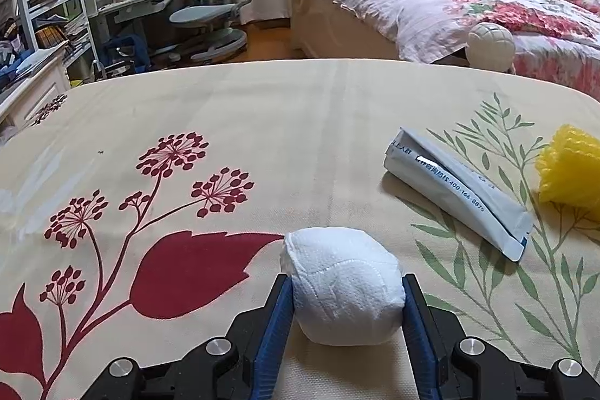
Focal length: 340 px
What's the white wadded tissue ball at (347, 283)'s width? No need to be exact. Tell me briefly.
Answer: roughly 38 millimetres
Say the depth of the white wadded tissue ball at (347, 283). No need to be exact. Tell me briefly.
Answer: 108 millimetres or so.
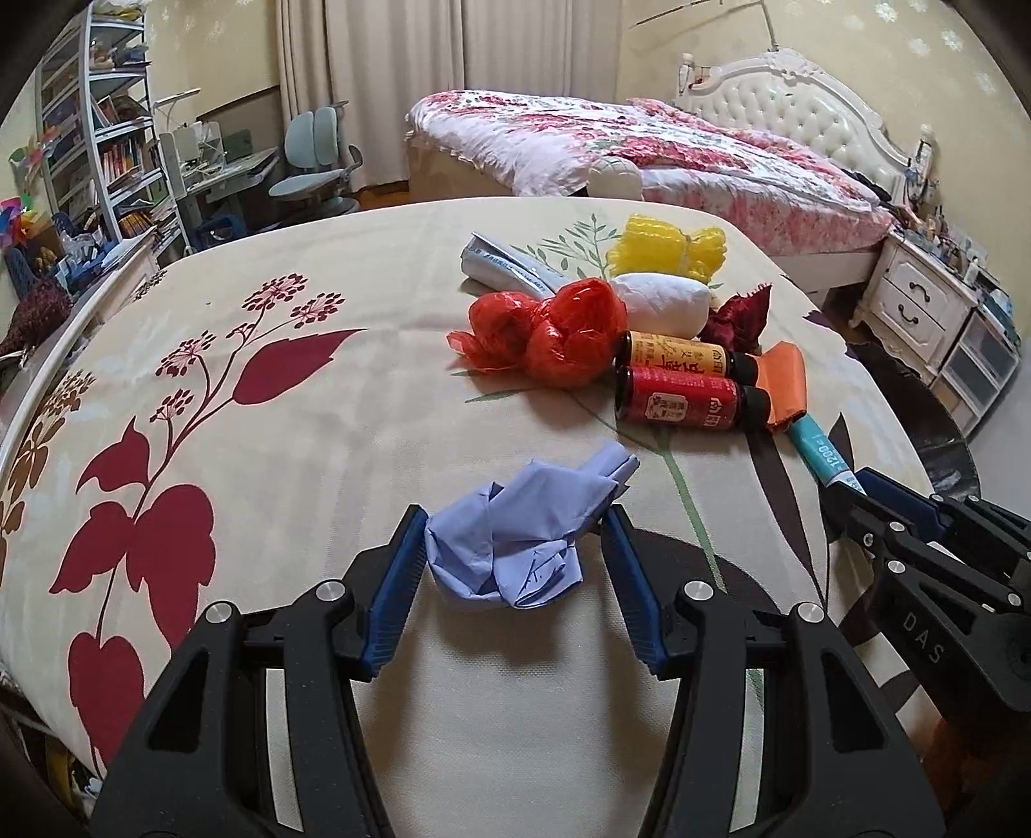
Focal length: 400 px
Say the depth of the red bag at (560, 341). No need to be exact. Tell me briefly.
Answer: 158 millimetres or so.
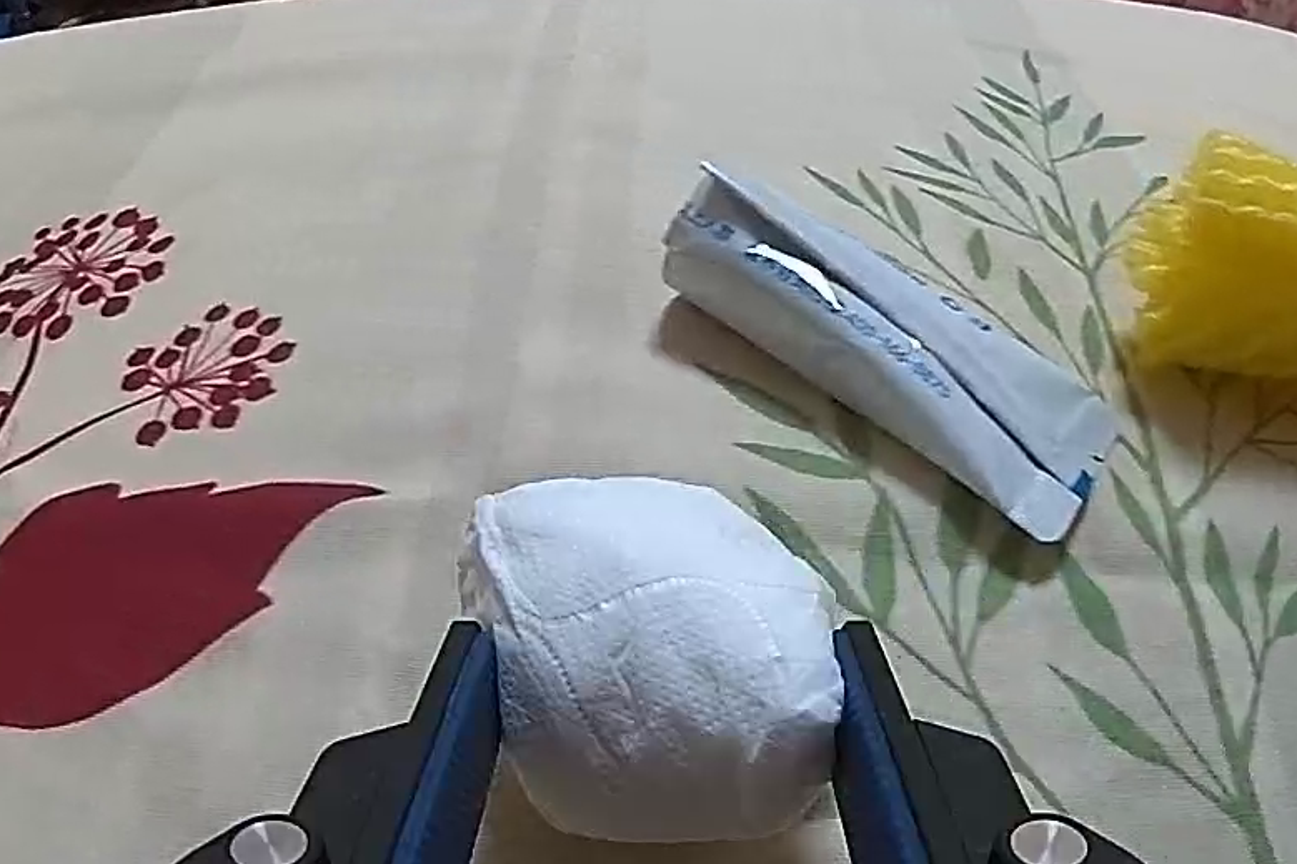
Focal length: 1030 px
Say the depth of the white tissue ball at (665, 650). No need to be exact. Tell me briefly.
Answer: 108 millimetres or so.
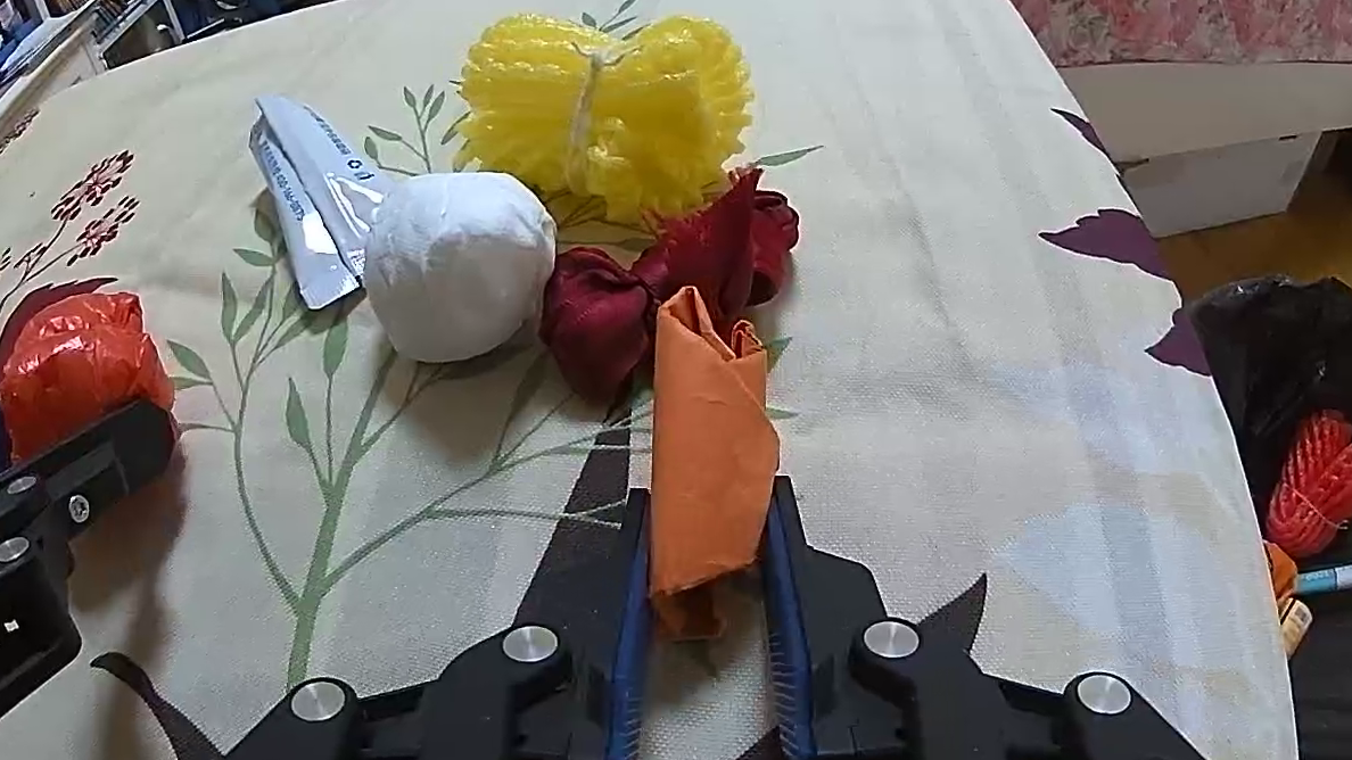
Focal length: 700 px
Say the depth of the white paper ball at (460, 247). No need to be exact. Tell me briefly.
Answer: 124 millimetres or so.
